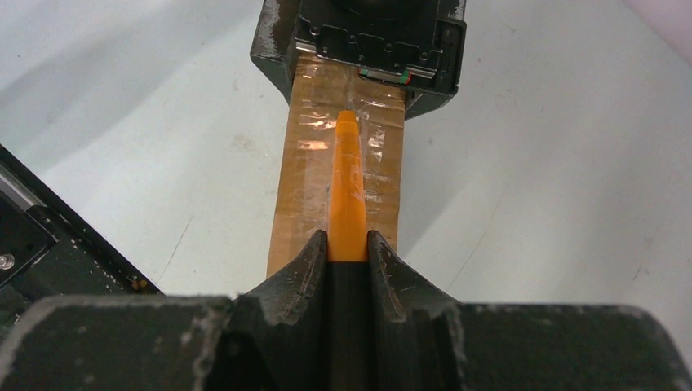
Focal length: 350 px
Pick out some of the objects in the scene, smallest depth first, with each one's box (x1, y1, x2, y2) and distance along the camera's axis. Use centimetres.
black metal frame: [251, 0, 466, 119]; 19.3 cm
brown taped cardboard: [267, 54, 405, 277]; 21.3 cm

